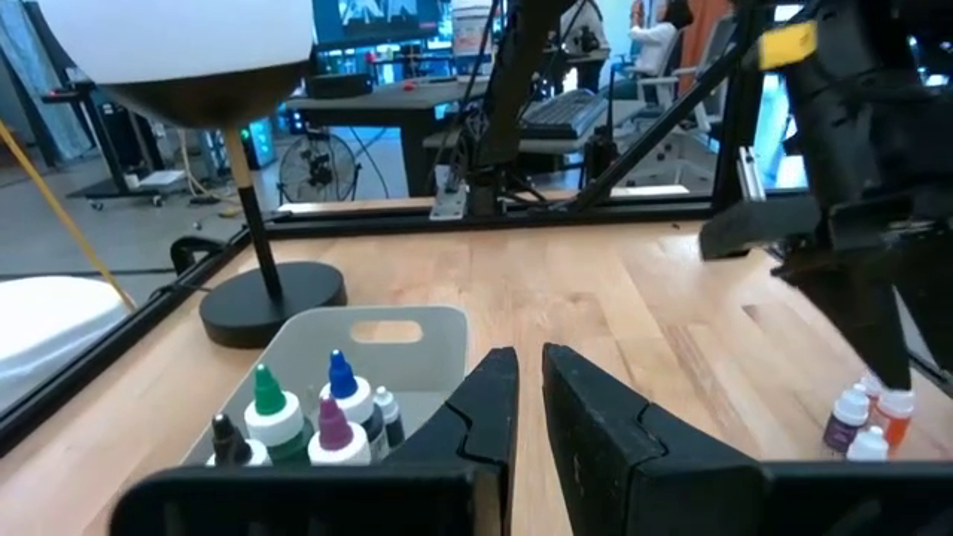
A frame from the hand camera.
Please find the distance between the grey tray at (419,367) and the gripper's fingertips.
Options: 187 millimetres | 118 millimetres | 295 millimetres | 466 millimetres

295 millimetres

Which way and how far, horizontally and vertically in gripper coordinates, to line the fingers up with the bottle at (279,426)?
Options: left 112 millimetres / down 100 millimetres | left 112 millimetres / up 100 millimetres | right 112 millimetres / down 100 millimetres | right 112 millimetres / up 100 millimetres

left 112 millimetres / down 100 millimetres

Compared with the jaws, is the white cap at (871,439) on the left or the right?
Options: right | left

right

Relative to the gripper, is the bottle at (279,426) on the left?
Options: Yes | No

Yes

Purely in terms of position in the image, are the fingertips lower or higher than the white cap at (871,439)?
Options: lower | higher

higher

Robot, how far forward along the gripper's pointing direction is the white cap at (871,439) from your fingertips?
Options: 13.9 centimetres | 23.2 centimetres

13.9 centimetres

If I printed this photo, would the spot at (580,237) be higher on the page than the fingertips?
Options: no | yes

yes

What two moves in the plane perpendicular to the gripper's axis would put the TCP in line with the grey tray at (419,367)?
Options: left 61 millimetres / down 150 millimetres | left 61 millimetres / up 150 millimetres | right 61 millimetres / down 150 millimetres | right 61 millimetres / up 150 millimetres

left 61 millimetres / down 150 millimetres

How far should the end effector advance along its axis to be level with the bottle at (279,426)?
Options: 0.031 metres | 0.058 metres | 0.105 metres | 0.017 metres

0.105 metres

